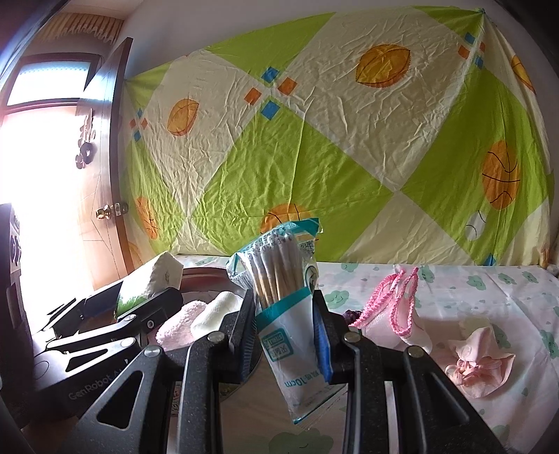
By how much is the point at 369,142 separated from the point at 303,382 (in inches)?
16.87

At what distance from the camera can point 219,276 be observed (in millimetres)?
357

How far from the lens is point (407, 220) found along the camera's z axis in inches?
16.22

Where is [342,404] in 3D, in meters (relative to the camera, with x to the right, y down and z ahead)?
(0.056, 0.152, 0.151)

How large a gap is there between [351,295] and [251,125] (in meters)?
0.43

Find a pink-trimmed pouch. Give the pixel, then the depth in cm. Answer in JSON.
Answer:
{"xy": [395, 310], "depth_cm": 17.0}

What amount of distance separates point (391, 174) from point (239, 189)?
0.35 metres

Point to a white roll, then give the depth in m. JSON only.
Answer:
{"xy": [215, 312], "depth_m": 0.224}

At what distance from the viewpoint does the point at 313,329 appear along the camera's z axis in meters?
0.10

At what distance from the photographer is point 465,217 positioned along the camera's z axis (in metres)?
0.35

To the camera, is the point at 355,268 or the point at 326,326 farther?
the point at 355,268

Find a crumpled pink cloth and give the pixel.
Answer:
(478, 359)

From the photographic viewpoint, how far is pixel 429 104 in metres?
0.30

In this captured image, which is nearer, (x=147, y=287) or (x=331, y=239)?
(x=147, y=287)

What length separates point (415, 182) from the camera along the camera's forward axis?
374 mm

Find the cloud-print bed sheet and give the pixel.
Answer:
(489, 300)

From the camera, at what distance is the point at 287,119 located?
423mm

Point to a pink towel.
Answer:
(174, 323)

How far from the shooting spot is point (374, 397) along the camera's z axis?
45mm

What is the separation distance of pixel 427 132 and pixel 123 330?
0.52 meters

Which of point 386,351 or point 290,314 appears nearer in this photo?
point 386,351

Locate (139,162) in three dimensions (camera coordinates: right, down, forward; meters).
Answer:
(-0.533, -0.292, 0.637)
